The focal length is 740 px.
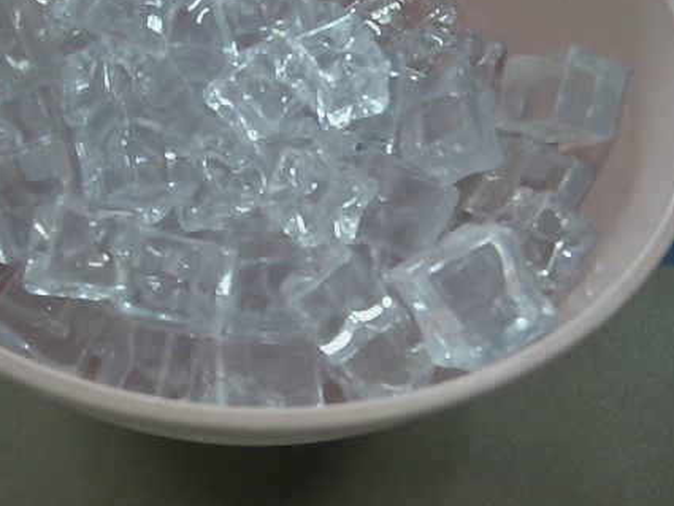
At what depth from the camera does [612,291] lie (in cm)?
13.7

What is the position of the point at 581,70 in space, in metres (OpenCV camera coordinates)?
(0.062, -0.047, 0.192)

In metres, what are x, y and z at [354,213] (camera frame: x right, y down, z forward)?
(0.004, -0.010, 0.179)

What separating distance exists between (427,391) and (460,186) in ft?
0.270

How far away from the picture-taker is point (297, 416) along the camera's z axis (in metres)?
0.118

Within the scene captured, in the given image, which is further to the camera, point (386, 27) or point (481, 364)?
point (386, 27)

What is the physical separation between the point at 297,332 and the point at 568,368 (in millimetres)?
114

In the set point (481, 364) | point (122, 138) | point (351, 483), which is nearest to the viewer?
point (481, 364)

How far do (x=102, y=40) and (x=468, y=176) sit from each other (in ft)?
0.340

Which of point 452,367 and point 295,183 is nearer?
point 452,367

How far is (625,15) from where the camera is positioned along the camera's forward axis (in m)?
0.195

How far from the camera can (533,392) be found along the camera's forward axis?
0.231m

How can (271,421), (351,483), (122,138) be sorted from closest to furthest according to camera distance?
(271,421), (122,138), (351,483)

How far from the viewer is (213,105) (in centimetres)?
19.0

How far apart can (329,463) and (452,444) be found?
0.037 m

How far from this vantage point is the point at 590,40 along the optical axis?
206 millimetres

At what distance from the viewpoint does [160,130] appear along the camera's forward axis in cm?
18.7

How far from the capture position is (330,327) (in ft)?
0.521

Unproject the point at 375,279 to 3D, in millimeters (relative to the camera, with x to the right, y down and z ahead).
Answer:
(8, 6, 163)

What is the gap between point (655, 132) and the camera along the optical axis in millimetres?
177

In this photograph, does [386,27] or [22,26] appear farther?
[386,27]

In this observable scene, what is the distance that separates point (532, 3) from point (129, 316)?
0.150 metres

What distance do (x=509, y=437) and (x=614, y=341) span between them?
0.168ft
